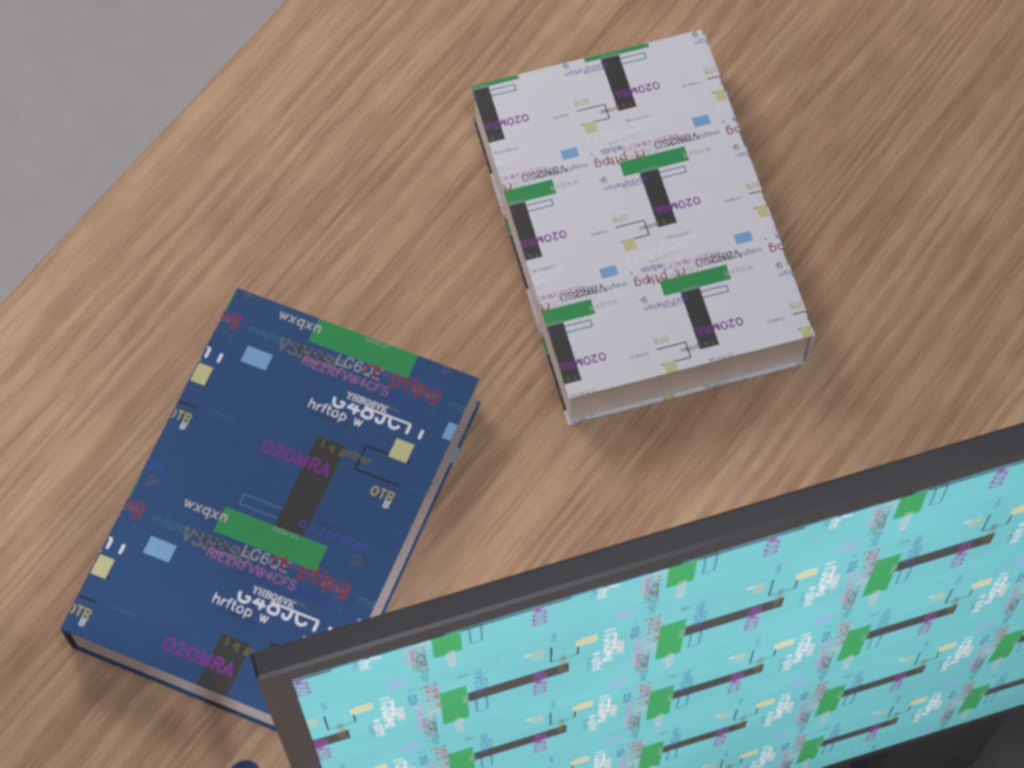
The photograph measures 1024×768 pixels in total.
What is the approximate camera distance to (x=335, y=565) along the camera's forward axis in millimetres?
1098

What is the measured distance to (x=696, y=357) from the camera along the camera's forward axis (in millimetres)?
1137

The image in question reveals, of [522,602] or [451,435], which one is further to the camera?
[451,435]

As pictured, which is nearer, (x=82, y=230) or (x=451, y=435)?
(x=451, y=435)

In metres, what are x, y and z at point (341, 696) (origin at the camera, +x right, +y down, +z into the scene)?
(-0.048, 0.089, 0.647)

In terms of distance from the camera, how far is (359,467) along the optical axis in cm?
111.9

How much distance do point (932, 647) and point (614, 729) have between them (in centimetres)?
12.1

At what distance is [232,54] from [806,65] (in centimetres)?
93.6

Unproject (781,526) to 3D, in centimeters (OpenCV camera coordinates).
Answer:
(7.5, 4.0, 63.2)

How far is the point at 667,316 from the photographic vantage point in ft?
3.76

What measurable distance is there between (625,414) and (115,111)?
1.02m

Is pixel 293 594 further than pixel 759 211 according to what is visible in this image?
No

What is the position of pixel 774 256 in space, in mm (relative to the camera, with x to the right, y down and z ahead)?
(134, -65, 1160)

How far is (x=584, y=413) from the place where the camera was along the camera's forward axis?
1.16 metres

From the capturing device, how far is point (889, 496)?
63.8 centimetres

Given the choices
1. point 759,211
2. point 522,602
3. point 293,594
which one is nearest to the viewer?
point 522,602

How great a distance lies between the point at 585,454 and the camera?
1.15 metres

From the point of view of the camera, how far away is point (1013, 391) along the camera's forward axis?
1165mm

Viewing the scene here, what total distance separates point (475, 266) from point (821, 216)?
0.19 meters

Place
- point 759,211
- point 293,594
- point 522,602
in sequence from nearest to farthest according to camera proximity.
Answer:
point 522,602, point 293,594, point 759,211

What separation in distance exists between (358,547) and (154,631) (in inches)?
4.13

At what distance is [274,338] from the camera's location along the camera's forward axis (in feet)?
3.77

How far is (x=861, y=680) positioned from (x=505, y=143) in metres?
0.46
